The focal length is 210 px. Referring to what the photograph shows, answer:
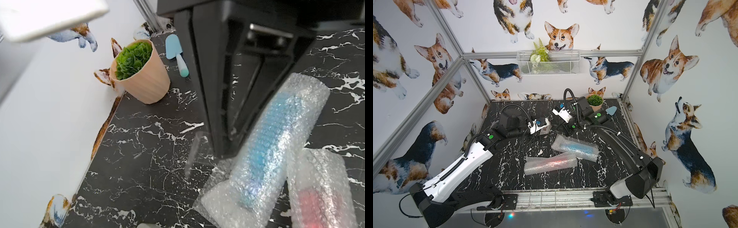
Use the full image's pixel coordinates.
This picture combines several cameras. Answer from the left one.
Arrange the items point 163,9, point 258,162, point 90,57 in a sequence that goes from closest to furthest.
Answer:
1. point 163,9
2. point 258,162
3. point 90,57

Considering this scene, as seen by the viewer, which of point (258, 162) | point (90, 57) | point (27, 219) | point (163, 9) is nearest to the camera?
point (163, 9)

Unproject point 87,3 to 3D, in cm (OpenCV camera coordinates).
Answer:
(-2.6, -2.8, 5.9)

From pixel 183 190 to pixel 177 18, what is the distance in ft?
1.245

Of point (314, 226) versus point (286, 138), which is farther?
point (286, 138)

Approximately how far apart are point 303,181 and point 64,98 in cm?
59.3

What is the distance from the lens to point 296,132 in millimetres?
350

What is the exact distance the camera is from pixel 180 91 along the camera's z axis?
58.5 cm

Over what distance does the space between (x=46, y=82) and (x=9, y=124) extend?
4.89 inches

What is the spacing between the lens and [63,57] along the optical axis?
1.908ft

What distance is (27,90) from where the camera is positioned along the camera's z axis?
51.4cm

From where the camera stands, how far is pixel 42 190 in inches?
21.07

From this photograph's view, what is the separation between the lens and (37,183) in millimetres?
528

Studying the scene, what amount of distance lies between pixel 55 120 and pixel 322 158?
0.609 meters

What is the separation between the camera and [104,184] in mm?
535

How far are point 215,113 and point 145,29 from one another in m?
0.800

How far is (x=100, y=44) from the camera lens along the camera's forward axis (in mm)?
672

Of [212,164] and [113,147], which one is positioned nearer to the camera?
[212,164]

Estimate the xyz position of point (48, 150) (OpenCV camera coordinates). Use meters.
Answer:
(-0.347, 0.090, 0.551)

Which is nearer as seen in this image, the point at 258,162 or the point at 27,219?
the point at 258,162

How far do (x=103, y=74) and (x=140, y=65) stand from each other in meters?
0.201

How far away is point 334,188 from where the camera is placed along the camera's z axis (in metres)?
0.267

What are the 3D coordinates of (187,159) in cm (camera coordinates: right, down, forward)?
(1.0, 9.7, 46.4)
